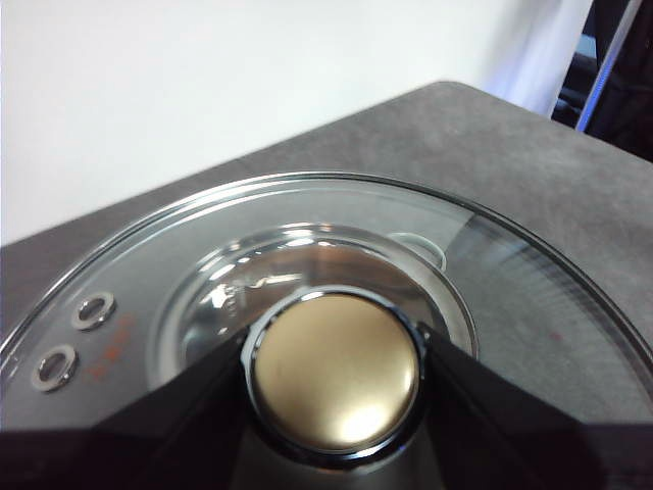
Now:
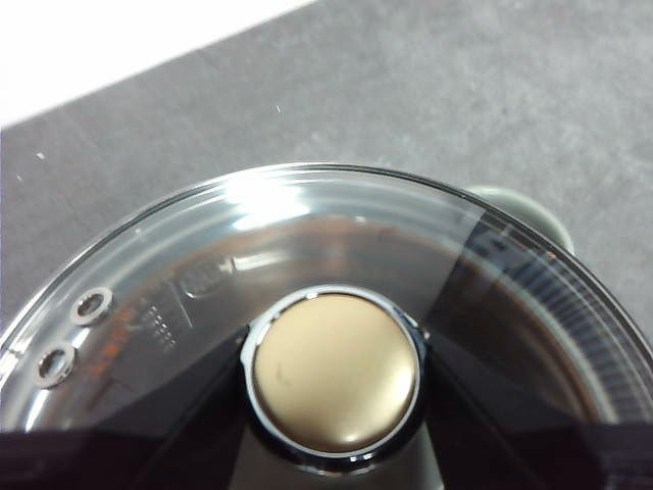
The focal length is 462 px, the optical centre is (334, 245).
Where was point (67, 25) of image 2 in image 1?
[154, 144]
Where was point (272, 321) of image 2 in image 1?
moved
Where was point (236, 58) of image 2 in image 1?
[258, 166]
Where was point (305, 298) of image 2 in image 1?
moved
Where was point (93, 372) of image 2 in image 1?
moved
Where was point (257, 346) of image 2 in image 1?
moved
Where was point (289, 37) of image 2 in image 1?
[295, 152]
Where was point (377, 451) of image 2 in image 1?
moved
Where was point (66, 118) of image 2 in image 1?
[145, 203]
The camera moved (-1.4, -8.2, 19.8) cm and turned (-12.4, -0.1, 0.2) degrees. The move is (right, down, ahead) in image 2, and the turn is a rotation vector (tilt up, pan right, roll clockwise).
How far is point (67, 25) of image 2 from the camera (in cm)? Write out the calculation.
In image 1: (154, 144)
Lens distortion: small
Corrected for the turn = (154, 144) rotated by (12.4, 0.1, -0.2) degrees = (141, 33)
Shift in x = 141 - 67 = 74 px
Pixels from centre = 141 - 334 = -193 px
Depth = (focal length * move right - pixels from centre * move ahead) / shift = (462 * (-1.4) - (-193) * 19.8) / 74 = (-646.8 - (-3821.4)) / 74 = 3174.6 / 74 = 42.9 cm
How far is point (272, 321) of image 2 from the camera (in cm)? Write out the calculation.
In image 1: it moved, so can't triangulate
Depth by eye ~ 10.8 cm
